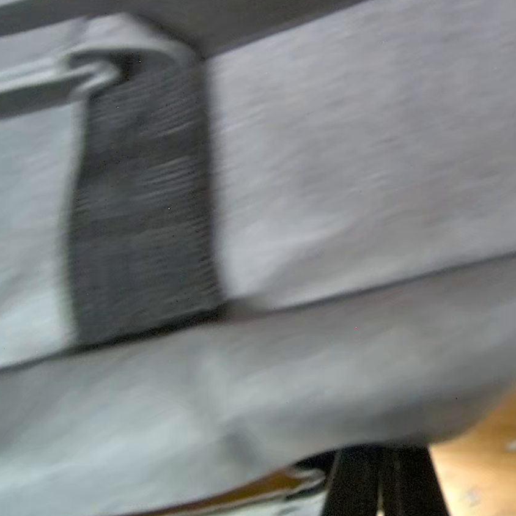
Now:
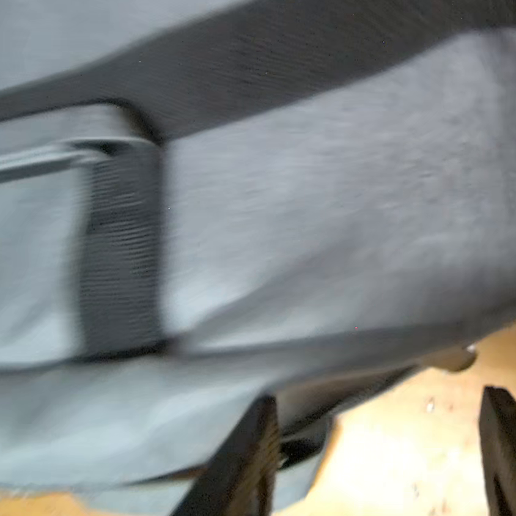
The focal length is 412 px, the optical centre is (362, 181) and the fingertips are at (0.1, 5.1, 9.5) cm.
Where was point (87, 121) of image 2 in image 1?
[100, 31]
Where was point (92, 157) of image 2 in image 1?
[103, 77]
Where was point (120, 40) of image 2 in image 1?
out of view
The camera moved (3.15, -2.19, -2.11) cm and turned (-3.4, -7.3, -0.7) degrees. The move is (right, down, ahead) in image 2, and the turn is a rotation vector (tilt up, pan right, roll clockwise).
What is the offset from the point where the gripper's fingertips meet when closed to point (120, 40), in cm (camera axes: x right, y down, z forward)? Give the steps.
Match in image 1: out of view, so can't triangulate
Depth ≈ 14.4 cm
Right of the camera ≈ -8.5 cm
Down from the camera ≈ -4.6 cm
Offset = (right, down, depth) - fingertips = (-8.5, -4.6, 14.4) - (0.1, 5.1, 9.5) = (-8.6, -9.7, 4.9) cm
Between the fingers? no
